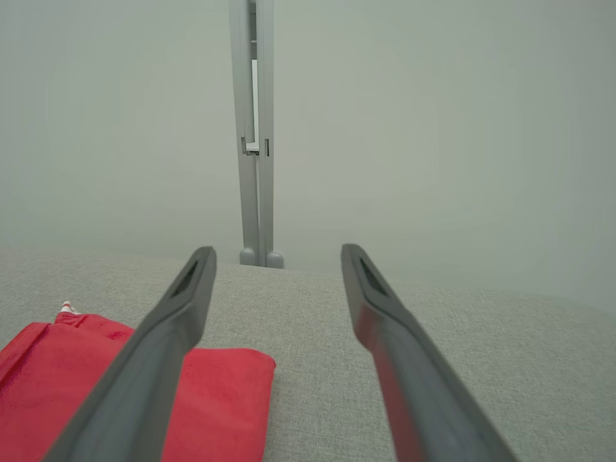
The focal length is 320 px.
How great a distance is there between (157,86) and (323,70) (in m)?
0.348

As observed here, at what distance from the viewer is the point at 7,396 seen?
184 mm

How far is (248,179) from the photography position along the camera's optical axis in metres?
0.694

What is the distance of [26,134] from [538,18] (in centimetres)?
108.6

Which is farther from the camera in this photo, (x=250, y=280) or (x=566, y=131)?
(x=566, y=131)

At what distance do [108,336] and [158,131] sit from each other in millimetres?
555

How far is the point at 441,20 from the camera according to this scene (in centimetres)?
54.3

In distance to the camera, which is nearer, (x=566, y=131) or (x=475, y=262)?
(x=566, y=131)

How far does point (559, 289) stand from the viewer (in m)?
0.717

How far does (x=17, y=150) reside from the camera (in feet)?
2.340

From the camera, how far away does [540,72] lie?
56.2 cm

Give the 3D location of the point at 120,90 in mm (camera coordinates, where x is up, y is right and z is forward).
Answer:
(307, -408, 636)

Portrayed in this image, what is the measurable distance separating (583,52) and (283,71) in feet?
1.619

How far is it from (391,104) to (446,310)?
39.2cm

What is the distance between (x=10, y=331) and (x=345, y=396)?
343mm

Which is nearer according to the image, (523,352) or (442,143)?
(523,352)

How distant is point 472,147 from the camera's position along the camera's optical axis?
0.620m

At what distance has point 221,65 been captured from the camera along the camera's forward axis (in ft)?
1.979

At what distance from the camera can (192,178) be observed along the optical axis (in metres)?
0.704

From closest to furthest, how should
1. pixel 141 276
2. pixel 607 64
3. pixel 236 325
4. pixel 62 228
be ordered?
pixel 236 325, pixel 141 276, pixel 607 64, pixel 62 228

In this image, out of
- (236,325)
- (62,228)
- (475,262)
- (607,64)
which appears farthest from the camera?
(62,228)

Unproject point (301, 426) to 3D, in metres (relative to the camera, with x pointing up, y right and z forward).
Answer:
(-0.145, -0.005, 0.234)

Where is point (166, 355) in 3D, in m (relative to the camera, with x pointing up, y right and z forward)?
(-0.028, -0.032, 0.068)
